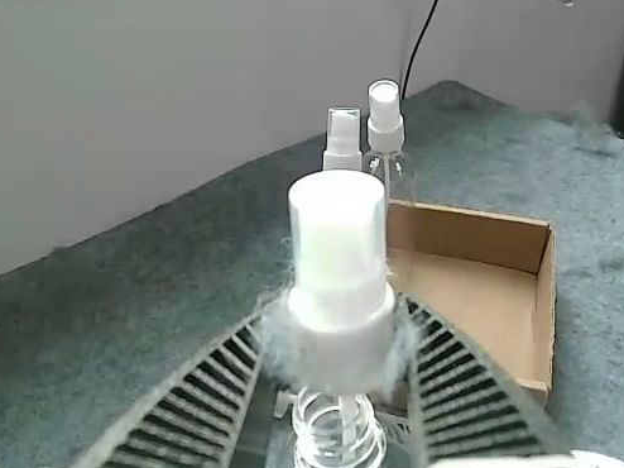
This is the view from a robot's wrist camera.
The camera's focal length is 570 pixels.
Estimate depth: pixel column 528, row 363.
0.404 meters
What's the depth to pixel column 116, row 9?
0.486 meters
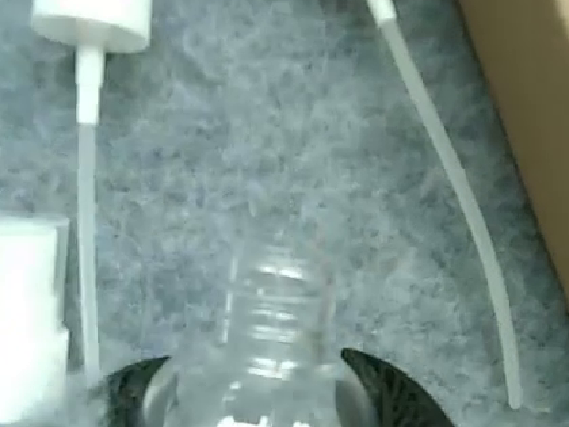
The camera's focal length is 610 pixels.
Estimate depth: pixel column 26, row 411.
0.120 meters
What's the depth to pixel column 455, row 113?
0.140 meters
